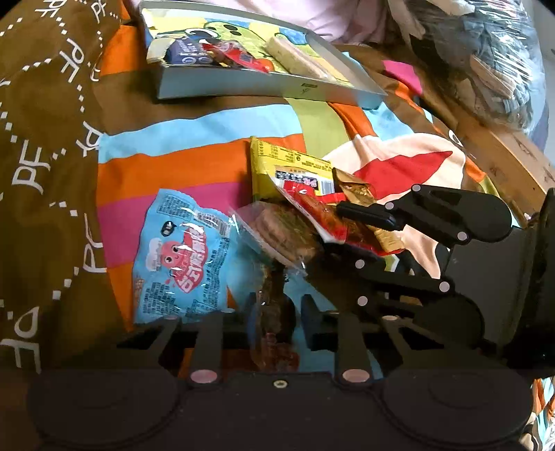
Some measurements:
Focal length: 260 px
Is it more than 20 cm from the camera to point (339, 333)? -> No.
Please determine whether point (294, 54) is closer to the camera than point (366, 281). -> No.
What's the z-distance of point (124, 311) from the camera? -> 12.1 cm.
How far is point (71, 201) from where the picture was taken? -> 11.4 cm.
